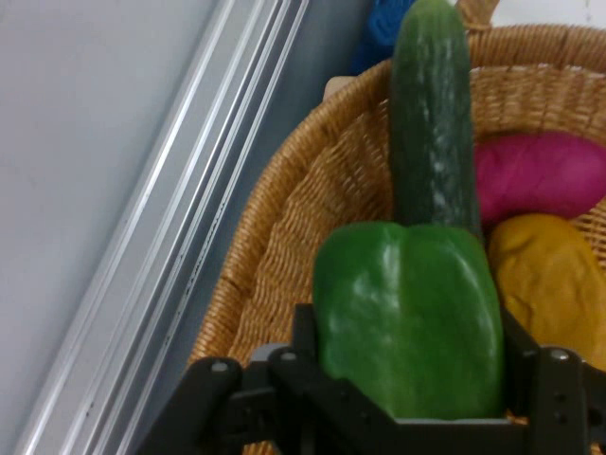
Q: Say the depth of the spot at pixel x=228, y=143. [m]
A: 0.497 m.
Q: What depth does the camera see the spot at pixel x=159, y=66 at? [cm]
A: 46.6 cm.
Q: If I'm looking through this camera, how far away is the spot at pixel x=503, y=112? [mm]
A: 313 mm.
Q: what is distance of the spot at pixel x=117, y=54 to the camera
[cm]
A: 42.0 cm.
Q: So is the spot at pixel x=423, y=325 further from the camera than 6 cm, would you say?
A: Yes.
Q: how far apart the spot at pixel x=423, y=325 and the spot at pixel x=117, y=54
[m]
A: 0.350 m.
